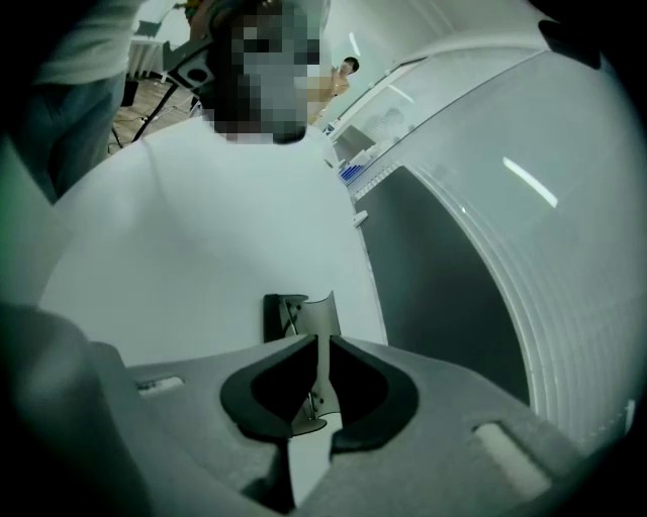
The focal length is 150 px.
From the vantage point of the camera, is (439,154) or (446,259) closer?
(446,259)

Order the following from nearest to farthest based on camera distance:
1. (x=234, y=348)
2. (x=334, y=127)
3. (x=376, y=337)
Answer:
(x=234, y=348), (x=376, y=337), (x=334, y=127)

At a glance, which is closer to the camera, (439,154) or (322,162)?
(439,154)

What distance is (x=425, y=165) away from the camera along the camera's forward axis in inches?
15.96

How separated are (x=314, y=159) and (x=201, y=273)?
652mm

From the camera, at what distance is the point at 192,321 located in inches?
4.68

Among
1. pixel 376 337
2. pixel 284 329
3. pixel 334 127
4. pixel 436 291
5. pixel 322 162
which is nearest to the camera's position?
pixel 284 329

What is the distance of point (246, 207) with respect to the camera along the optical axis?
0.750 ft

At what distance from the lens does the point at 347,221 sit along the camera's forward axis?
47.8cm

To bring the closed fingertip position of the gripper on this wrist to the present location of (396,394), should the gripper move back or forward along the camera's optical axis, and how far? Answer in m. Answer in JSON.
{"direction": "back", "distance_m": 0.065}

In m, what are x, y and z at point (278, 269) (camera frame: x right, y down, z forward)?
(-0.068, 0.016, 0.219)

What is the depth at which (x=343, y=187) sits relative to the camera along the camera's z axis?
65.1 cm

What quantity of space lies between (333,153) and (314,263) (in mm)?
943

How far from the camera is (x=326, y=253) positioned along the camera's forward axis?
317 millimetres

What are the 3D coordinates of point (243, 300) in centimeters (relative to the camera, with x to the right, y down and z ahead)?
(-9.5, 4.9, 16.3)

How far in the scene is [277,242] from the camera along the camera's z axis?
240 mm

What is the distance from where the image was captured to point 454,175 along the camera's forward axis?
31.7cm

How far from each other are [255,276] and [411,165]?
0.598 metres

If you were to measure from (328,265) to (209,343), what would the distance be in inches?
9.09

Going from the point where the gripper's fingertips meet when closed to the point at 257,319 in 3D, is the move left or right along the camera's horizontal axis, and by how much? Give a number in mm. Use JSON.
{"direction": "left", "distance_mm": 72}

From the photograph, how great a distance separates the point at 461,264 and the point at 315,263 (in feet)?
0.924

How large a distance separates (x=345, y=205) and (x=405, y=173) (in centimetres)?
23.5

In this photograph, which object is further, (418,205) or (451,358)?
(418,205)

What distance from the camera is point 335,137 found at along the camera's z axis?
3.800 ft

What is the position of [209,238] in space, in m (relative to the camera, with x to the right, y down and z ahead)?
(-0.145, -0.025, 0.166)

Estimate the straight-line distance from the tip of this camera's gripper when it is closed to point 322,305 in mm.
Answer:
119

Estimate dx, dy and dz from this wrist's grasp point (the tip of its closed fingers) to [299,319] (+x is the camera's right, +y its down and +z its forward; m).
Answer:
(-0.026, 0.029, 0.088)
